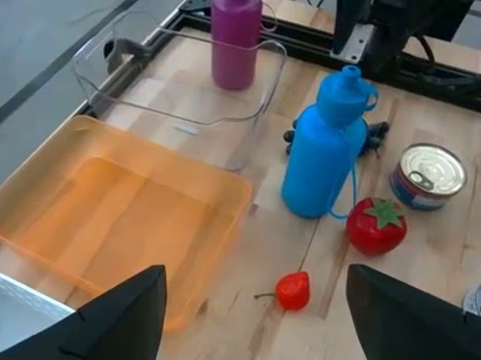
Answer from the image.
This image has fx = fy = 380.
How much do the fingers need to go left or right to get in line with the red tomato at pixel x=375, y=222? right: 15.6 centimeters
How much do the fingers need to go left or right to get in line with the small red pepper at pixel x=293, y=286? right: 6.1 centimeters
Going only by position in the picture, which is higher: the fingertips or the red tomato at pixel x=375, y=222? the red tomato at pixel x=375, y=222
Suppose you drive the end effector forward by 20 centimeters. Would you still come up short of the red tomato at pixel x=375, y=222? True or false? true
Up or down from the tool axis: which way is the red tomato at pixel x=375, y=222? down
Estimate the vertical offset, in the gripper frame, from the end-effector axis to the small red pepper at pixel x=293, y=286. down: 15.4 centimeters
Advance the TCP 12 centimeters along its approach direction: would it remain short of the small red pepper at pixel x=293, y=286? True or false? true
